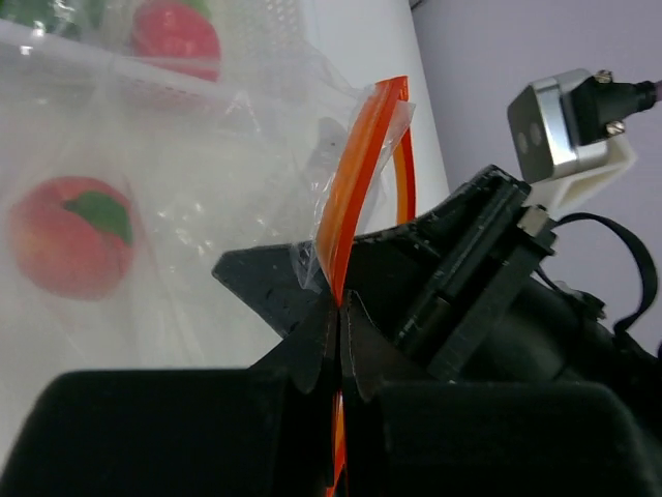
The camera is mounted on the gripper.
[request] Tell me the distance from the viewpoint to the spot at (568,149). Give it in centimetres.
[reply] approx. 15.5 centimetres
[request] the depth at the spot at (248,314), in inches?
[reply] approx. 15.6 inches
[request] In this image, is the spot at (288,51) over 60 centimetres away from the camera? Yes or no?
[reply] no
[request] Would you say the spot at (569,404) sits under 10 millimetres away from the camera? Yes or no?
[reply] no
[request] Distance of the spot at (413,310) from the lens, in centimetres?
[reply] approx. 14.6 centimetres
